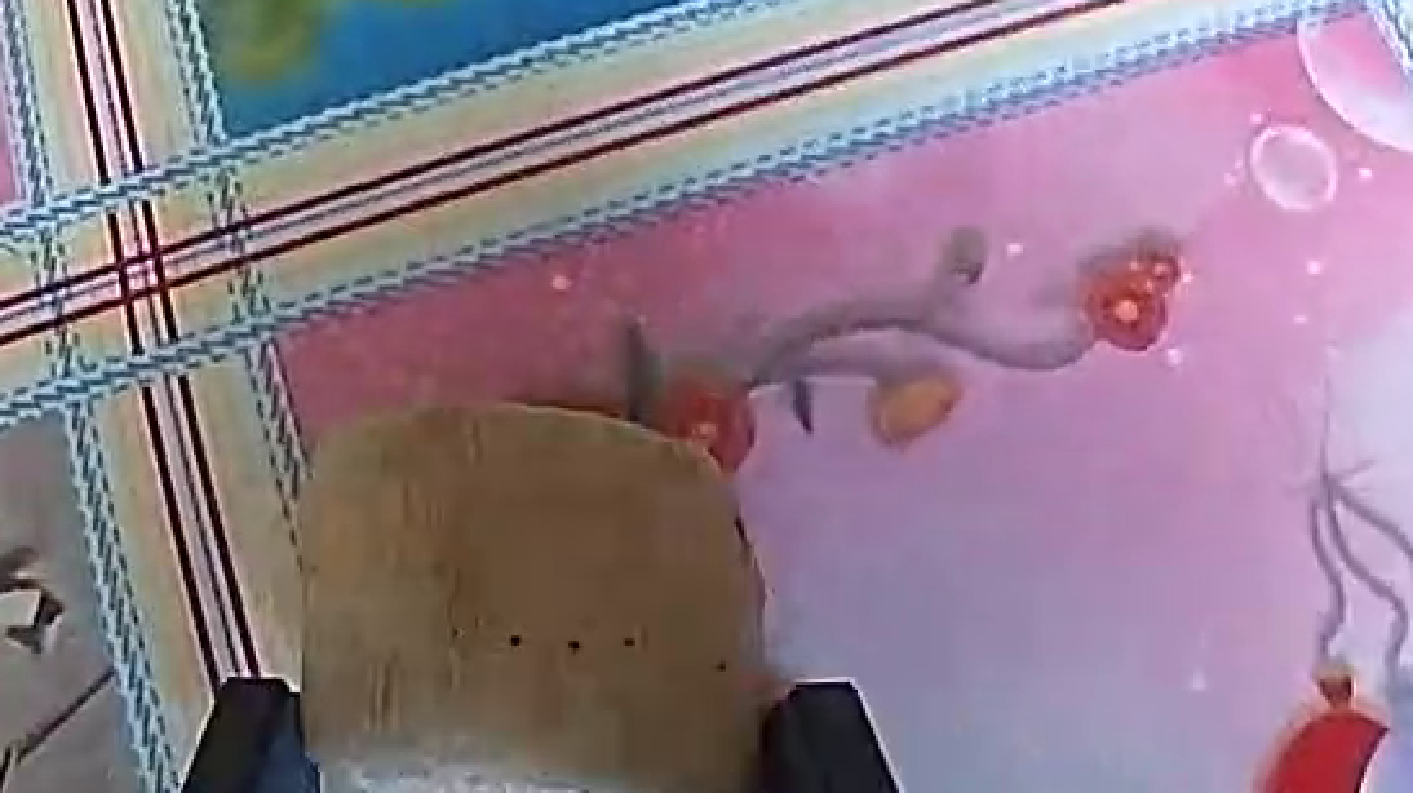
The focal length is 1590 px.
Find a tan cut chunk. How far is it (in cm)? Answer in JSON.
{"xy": [520, 587], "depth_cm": 11.5}
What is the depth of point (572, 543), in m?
0.117
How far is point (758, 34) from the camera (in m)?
0.160
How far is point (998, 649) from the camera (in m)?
0.134
